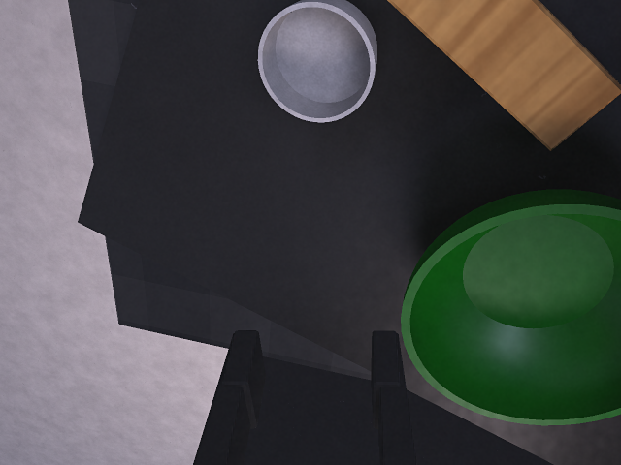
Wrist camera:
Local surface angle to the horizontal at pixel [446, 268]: 41 deg
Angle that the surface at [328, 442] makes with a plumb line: 0 deg
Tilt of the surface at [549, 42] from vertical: 90 deg
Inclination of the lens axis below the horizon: 54 deg
